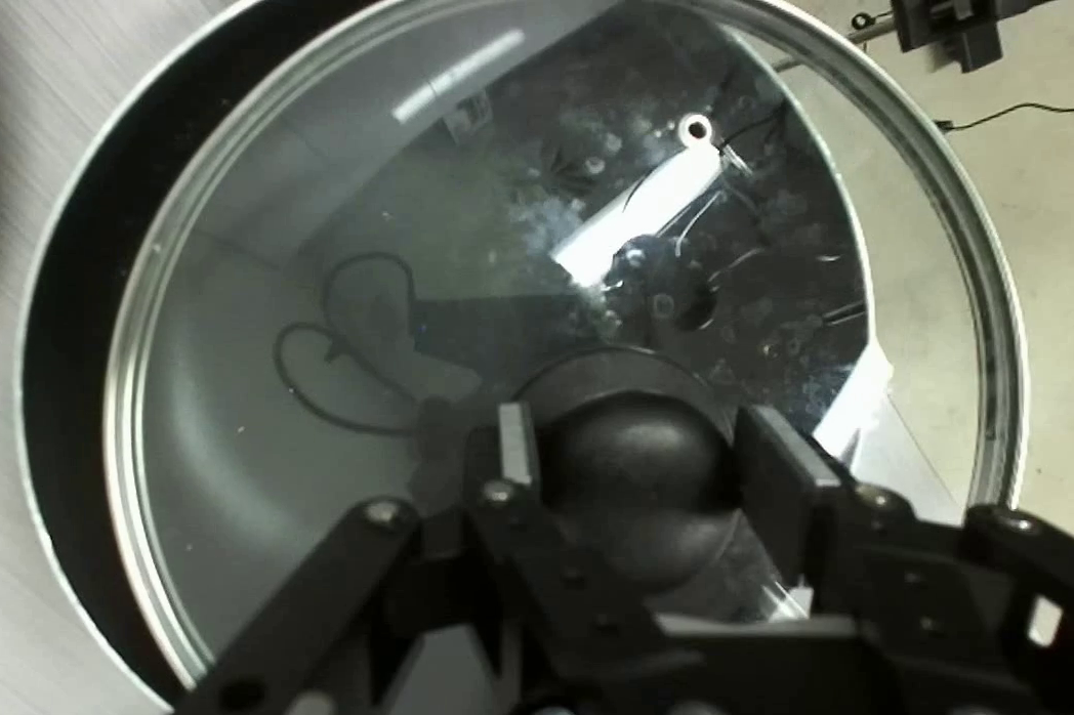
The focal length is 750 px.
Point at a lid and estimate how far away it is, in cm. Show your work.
Position in the image: (519, 182)
Edges: (108, 381), (973, 194)
Size in pixels = √((973 − 108)² + (381 − 194)²) = 885 px
Physical size ≈ 25.3 cm
Depth = focal length × physical size ÷ size in pixels = 750 × 25.3 ÷ 885 = 21.4 cm
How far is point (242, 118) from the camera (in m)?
0.209
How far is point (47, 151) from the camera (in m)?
0.265
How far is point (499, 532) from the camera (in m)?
0.116
